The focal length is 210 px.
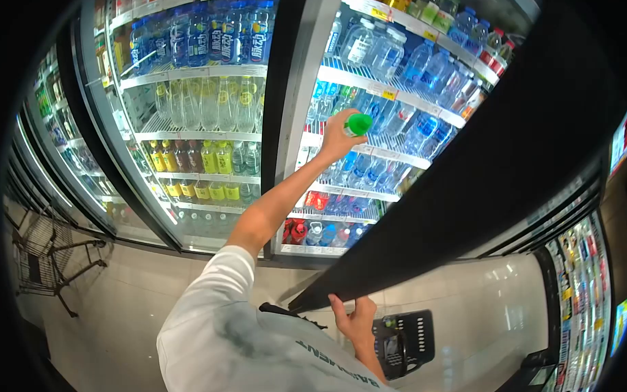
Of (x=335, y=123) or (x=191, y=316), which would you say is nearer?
(x=191, y=316)

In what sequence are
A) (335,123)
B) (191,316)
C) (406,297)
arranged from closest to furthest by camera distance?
(191,316)
(335,123)
(406,297)

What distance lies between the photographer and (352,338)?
1.132 ft

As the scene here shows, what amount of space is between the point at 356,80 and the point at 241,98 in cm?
35.5

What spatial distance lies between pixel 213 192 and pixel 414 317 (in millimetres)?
1651

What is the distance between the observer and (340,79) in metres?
0.53

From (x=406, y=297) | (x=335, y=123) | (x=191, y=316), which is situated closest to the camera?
(x=191, y=316)

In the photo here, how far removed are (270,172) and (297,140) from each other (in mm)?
116

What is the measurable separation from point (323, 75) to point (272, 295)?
5.270 feet

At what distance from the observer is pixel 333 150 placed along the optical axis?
46.1 centimetres

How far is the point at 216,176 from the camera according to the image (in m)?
0.89

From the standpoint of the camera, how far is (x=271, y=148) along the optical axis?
0.50 m

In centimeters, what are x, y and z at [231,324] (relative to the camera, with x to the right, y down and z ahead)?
(-9.0, 13.6, 18.1)

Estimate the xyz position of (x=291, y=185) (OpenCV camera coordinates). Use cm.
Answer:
(-4.6, -2.3, 43.4)

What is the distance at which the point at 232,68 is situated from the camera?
468 millimetres

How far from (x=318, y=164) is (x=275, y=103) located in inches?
6.35

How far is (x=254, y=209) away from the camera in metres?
0.40

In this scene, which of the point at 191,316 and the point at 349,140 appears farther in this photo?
the point at 349,140

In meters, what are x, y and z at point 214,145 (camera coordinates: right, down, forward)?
(-0.423, -0.221, 0.814)

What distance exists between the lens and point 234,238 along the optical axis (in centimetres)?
36.7

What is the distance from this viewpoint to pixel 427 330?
1123mm

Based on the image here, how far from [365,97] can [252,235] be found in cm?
66.9
